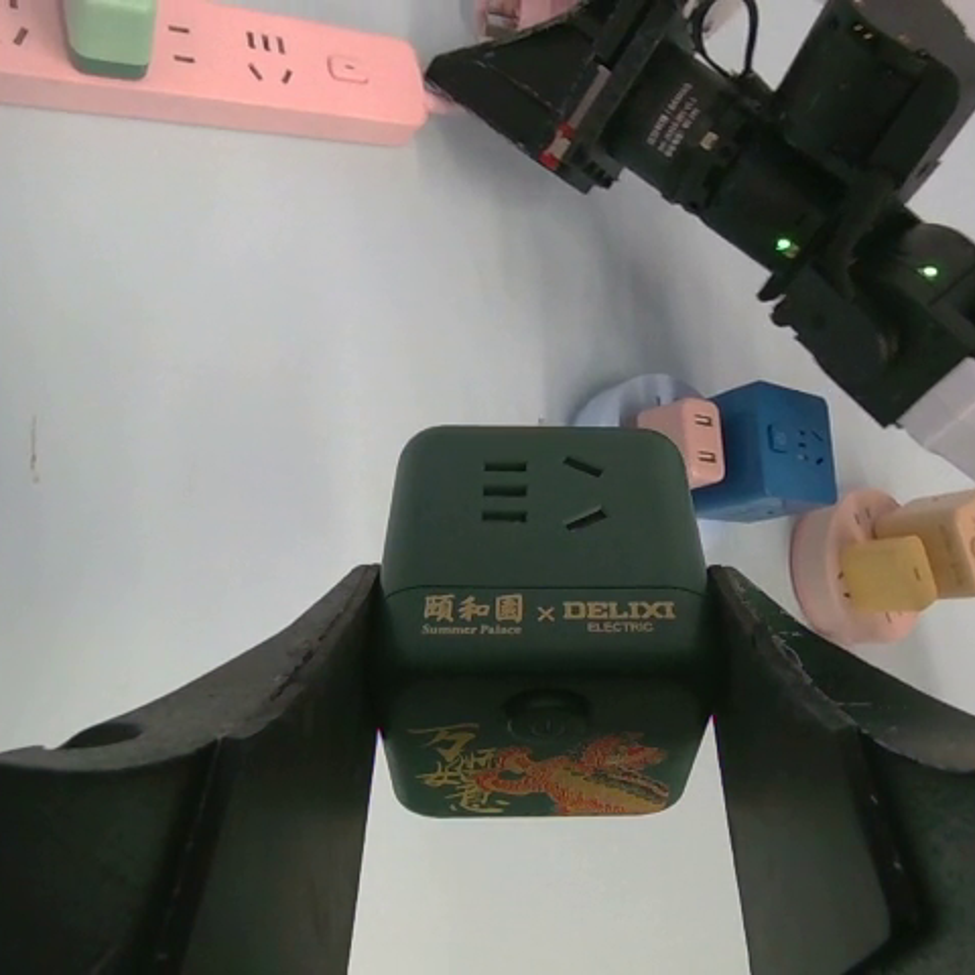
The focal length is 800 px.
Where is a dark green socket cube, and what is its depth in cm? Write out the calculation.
Position in the image: (537, 498)
Opposite edges: (550, 427), (550, 815)
Size in pixels = 815 − 427 = 388 px
True size ≈ 7.2 cm
Distance from the camera = focal length × true size ÷ size in pixels = 800 × 7.2 ÷ 388 = 14.8 cm
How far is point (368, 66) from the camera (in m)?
0.36
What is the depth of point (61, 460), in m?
0.30
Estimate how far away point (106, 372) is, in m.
0.31
